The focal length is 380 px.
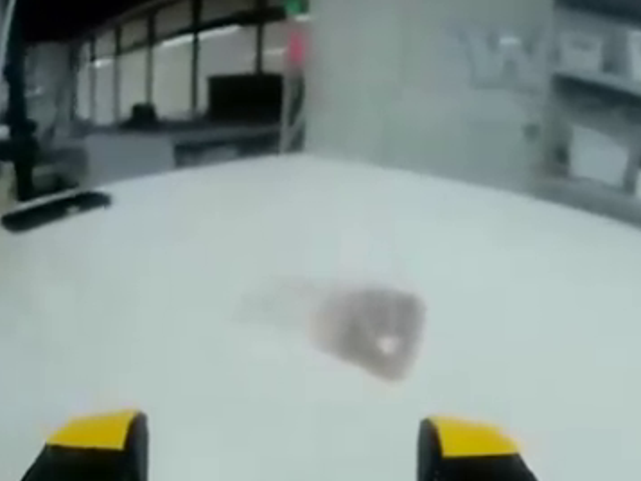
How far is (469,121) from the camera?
2.398m

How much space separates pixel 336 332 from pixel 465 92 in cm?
257.3

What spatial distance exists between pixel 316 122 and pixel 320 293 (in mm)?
2625

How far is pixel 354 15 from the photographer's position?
2.429m

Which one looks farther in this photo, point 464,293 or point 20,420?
point 464,293

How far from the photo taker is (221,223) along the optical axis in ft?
1.491

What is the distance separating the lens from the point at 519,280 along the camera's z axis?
0.360 m

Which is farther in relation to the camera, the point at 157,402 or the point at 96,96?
the point at 96,96

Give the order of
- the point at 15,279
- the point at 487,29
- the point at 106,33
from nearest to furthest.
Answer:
the point at 15,279 < the point at 487,29 < the point at 106,33

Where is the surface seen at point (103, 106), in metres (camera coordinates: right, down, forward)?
(-2.960, -1.896, 4.425)

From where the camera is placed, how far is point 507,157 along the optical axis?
2.323m

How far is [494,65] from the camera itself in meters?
2.238

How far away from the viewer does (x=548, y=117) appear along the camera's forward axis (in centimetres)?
210.9

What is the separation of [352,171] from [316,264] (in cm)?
54.0

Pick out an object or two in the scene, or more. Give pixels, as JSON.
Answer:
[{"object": "small clear plastic resealable bag", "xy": [365, 327]}]

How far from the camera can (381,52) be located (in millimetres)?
2478

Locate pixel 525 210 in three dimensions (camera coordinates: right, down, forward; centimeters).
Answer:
(40.5, -5.8, 67.3)

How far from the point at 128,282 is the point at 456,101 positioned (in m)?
2.589
